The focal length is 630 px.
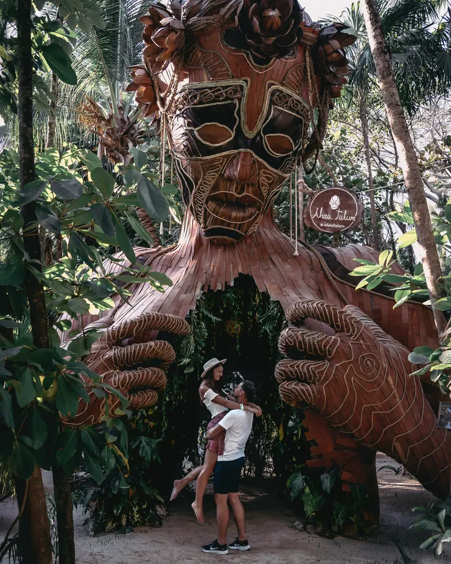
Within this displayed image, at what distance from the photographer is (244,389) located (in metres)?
4.60

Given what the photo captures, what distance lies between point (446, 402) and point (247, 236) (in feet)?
6.43

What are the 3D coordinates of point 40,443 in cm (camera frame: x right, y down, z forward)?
(-66, 57, 223)

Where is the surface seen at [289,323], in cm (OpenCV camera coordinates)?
(47, 30, 465)

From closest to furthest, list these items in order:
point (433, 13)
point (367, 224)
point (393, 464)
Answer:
point (393, 464), point (433, 13), point (367, 224)

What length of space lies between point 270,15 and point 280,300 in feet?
6.57

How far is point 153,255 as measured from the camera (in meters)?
5.25

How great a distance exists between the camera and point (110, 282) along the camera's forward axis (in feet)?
9.52

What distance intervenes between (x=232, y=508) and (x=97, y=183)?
2.99 metres

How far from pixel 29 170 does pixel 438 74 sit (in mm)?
10244

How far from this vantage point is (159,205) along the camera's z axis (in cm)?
197

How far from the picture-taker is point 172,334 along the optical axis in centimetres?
471

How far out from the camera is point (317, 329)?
15.4 ft

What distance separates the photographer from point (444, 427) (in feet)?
14.4

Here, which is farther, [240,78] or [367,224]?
[367,224]

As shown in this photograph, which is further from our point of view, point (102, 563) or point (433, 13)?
point (433, 13)

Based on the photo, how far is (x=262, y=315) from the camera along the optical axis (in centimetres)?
512

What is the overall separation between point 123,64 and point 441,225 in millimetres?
9110

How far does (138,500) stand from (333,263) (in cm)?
240

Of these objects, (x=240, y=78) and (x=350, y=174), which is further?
(x=350, y=174)

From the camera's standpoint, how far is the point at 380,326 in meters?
5.04

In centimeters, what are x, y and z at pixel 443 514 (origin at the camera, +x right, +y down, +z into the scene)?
(119, 127, 345)

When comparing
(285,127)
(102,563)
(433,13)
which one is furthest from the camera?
(433,13)
